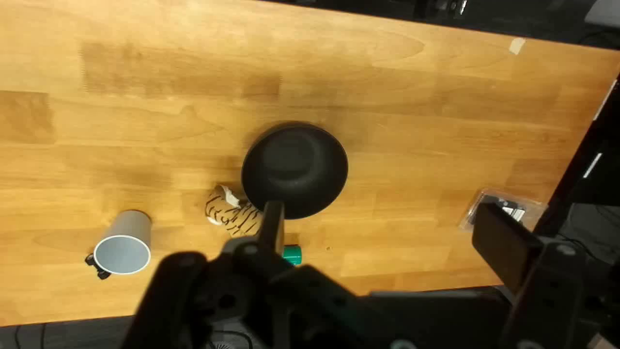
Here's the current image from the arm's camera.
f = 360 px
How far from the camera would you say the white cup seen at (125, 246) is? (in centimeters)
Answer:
60.1 centimeters.
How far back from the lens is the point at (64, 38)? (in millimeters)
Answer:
467 millimeters.
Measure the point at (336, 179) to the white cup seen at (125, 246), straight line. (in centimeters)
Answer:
37.5 centimeters.
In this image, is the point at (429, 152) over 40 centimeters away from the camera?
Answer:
Yes.
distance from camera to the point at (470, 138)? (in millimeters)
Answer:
678 millimeters.
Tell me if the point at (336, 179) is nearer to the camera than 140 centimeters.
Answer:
Yes.
